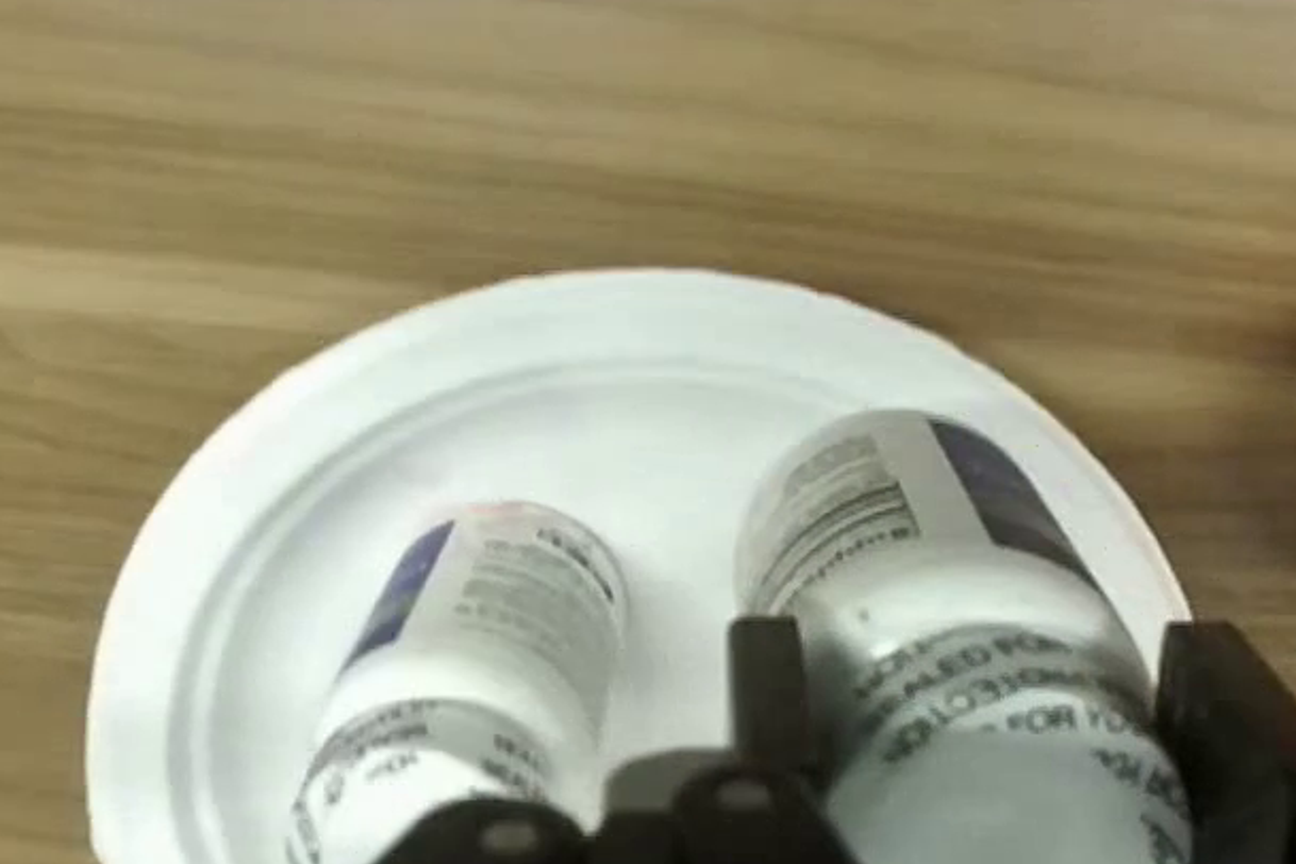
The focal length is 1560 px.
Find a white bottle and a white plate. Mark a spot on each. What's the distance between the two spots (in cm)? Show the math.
White bottle: pixel (475, 679), depth ~ 24.2 cm
White plate: pixel (588, 392), depth ~ 28.5 cm
Gap across the image ~ 5.0 cm
Depth gap = 28.5 - 24.2 = 4.3 cm
Straight-line distance = sqrt(gap across the image**2 + depth gap**2) = sqrt(5.0**2 + 4.3**2) = 6.6 cm
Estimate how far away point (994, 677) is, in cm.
15.3
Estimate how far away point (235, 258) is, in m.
0.29
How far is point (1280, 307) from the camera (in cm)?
28.1
